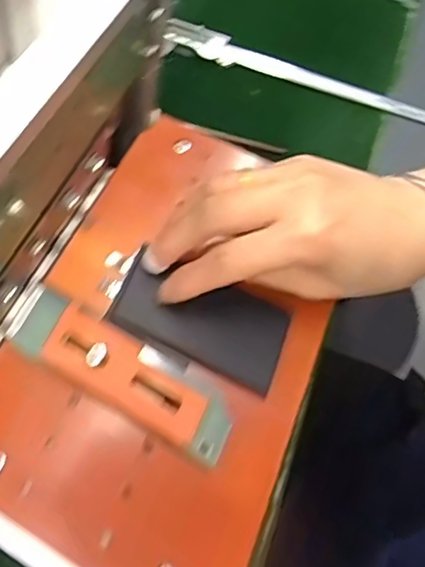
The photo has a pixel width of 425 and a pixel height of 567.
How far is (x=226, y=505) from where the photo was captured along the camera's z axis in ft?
0.92

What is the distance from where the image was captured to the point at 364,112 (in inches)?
20.99

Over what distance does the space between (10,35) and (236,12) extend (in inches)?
19.64

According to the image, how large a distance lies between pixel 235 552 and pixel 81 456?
7.5cm

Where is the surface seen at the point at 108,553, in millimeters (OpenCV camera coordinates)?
(-47, 110, 266)

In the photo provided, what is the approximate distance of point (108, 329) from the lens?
28.0 cm

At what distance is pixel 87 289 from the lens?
297 mm

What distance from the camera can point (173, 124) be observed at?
1.136 ft

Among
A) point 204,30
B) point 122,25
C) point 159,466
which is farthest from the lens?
point 204,30

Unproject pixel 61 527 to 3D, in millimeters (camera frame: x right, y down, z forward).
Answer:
(-67, 101, 264)

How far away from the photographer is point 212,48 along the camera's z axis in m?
0.51

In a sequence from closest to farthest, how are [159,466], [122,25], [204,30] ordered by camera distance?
[122,25] < [159,466] < [204,30]

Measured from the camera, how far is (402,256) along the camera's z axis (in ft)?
0.94

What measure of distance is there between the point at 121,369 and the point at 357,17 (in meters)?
0.51

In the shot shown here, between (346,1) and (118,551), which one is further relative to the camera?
(346,1)

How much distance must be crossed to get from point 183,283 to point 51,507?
113 millimetres

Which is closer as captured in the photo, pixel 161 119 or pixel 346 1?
pixel 161 119

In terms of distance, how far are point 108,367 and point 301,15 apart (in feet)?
1.63

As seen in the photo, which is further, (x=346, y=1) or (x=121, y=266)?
(x=346, y=1)

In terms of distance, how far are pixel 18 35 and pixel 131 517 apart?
0.692ft

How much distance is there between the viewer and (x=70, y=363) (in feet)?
0.89

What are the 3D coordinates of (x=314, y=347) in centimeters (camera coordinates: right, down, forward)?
(4.8, 2.8, 31.0)

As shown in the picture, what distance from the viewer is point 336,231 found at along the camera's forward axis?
0.26 meters
